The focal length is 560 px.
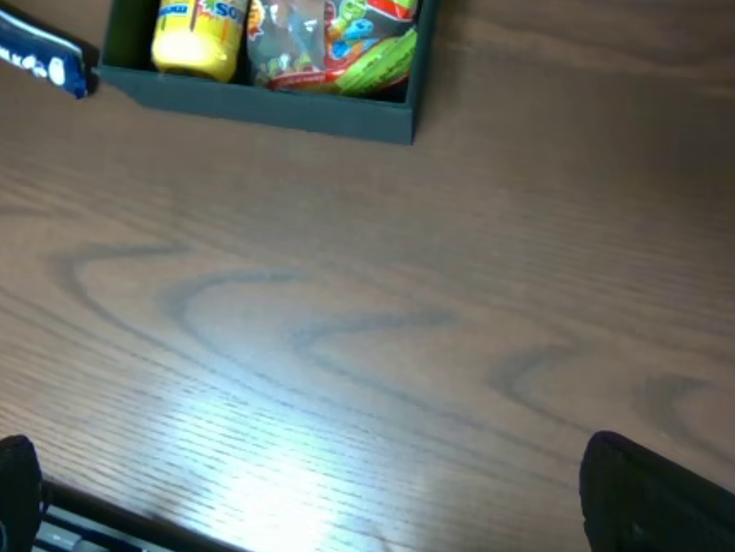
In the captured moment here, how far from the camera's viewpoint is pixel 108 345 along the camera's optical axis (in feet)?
1.318

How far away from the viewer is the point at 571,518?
37.8cm

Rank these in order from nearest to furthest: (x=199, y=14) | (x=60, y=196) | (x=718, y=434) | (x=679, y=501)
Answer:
(x=679, y=501) → (x=199, y=14) → (x=718, y=434) → (x=60, y=196)

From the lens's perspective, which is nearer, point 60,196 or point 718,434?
point 718,434

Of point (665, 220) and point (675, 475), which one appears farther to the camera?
point (665, 220)

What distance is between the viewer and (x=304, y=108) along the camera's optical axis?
1.141ft

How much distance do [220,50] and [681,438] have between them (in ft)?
1.257

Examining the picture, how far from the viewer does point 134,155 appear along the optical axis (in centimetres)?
40.6

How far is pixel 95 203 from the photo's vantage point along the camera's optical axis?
40.6 cm

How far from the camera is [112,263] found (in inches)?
15.90

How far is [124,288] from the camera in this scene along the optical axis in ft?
1.321

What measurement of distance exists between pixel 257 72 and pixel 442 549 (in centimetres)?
34.0

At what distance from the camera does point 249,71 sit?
37.8cm

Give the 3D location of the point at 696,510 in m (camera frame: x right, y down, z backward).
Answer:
(0.040, 0.029, -0.073)

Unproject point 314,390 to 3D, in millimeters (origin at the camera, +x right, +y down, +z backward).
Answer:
(-38, 80, -391)

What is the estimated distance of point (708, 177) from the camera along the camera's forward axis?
1.249ft

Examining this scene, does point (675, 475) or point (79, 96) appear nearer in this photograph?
point (675, 475)

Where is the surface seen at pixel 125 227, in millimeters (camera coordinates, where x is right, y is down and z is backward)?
(-184, -37, -404)

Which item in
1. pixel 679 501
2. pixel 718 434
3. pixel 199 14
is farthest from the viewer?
pixel 718 434

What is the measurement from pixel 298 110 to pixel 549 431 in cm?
26.5

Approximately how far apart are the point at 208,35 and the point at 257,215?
0.408ft

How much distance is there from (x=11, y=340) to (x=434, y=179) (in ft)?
1.136

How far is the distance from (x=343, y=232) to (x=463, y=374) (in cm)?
12.7
